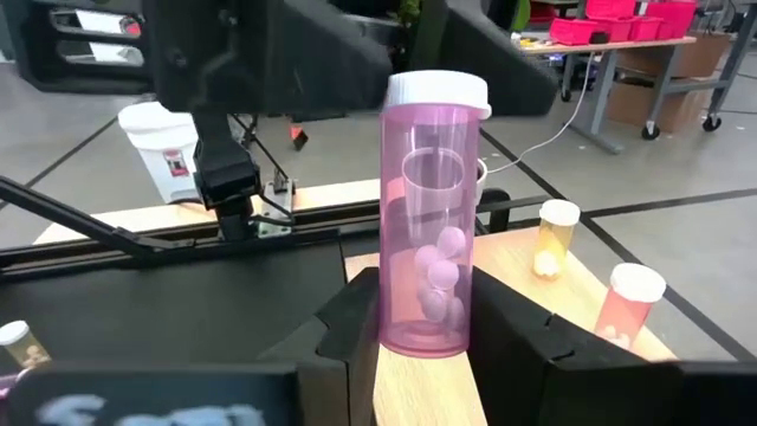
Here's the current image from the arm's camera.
Estimate where the pink bottle is relative to the camera in 3D, returning x, y, z in millimeters with axes x right, y down, z forward. Answer: (13, -24, 84)
